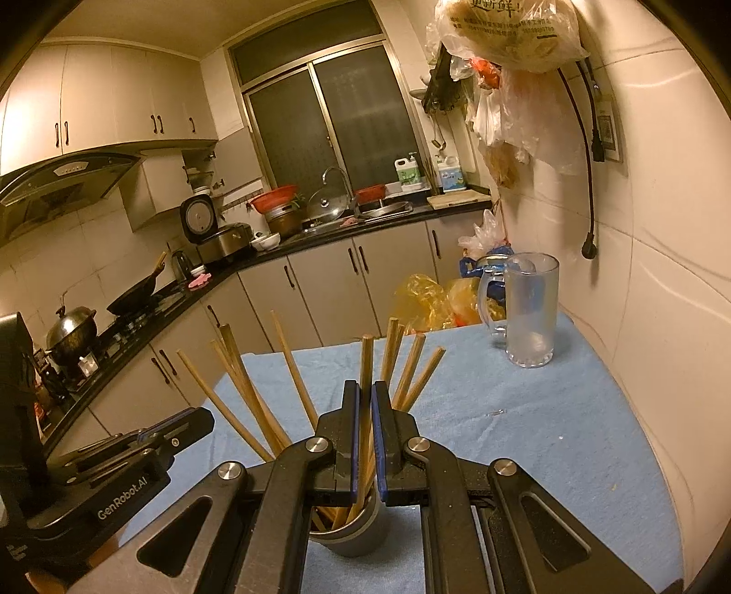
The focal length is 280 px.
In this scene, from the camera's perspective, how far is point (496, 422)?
0.30 m

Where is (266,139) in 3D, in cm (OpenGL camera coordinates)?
(-69.1, 129.6, -169.0)

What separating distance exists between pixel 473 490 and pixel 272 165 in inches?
86.02

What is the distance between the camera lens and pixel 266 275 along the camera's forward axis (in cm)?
151.6

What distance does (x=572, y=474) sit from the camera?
0.643 feet

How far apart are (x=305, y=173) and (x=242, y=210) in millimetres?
545

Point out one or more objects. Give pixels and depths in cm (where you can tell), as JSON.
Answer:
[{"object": "grey cup", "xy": [361, 534], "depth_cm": 17.0}, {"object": "frosted glass mug", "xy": [532, 311]}]

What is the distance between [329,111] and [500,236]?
57.21 inches

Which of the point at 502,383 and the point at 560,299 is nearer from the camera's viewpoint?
the point at 502,383

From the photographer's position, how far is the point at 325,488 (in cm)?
6.6

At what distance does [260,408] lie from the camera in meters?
0.18

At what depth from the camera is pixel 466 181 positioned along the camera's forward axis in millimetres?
1449

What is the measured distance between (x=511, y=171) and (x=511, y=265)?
645 mm

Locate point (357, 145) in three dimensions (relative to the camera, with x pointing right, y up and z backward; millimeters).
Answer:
(-17, 1163, -1670)

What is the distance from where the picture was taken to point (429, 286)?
26.93 inches

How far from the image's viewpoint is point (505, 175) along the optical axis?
75.5 centimetres

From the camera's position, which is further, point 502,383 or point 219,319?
point 219,319
